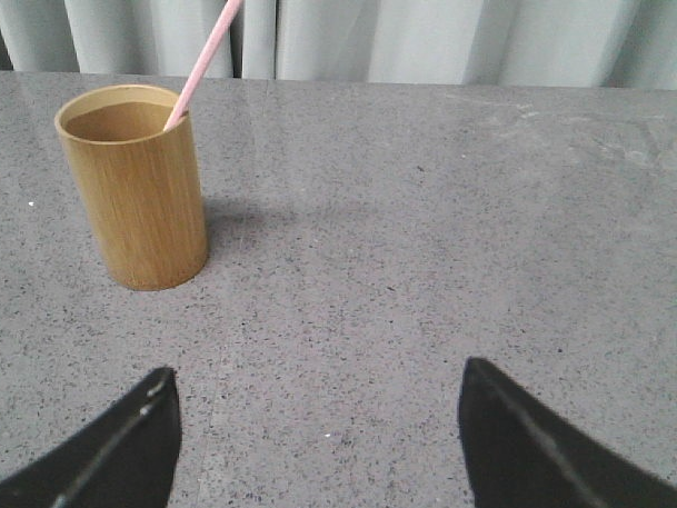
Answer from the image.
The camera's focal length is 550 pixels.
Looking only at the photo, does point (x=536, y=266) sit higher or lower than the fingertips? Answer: higher
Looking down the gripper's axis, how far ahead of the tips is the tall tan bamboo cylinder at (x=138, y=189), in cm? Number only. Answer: 24.1
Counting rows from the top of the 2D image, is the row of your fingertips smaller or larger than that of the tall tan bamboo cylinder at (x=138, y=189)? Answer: larger
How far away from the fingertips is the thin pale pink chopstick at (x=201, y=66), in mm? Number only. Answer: 271
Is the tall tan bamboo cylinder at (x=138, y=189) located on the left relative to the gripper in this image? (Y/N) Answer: Y
